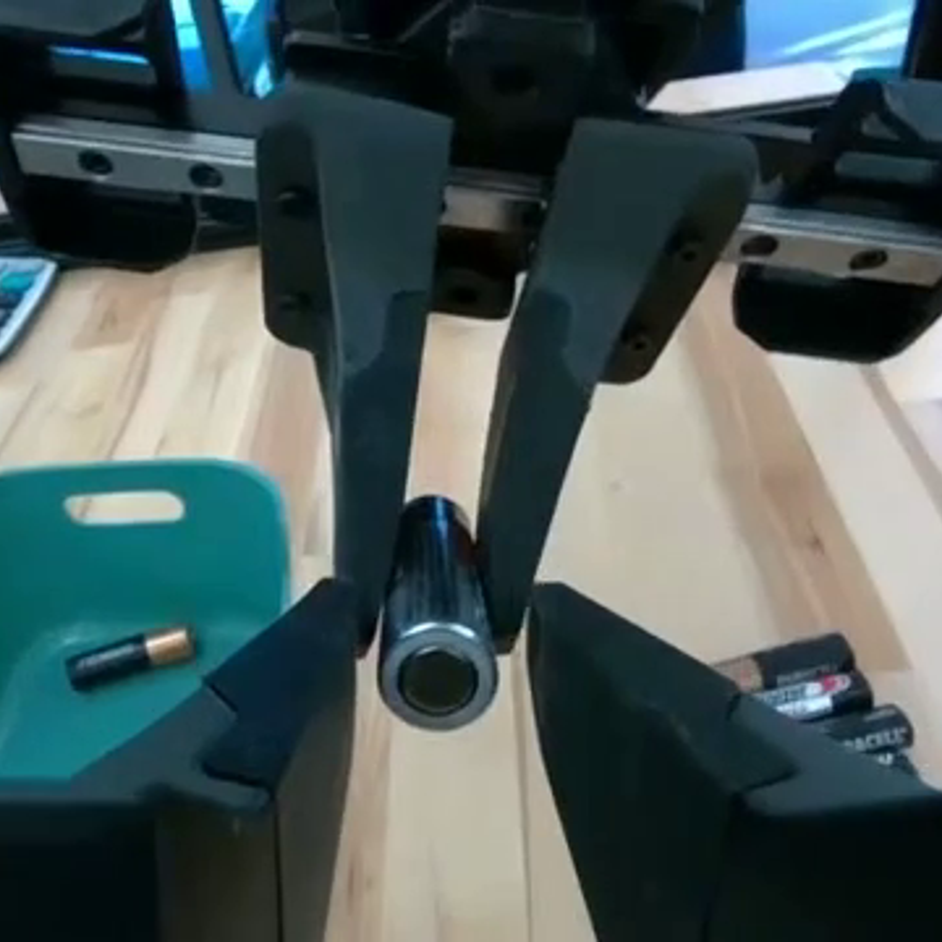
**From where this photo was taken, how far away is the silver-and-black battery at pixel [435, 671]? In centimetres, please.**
9.6 cm

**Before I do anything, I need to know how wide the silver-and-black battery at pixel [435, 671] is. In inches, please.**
0.5 in

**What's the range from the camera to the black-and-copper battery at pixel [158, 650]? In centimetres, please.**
32.5 cm

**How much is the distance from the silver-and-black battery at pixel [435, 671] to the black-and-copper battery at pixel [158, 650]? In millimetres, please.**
249 mm

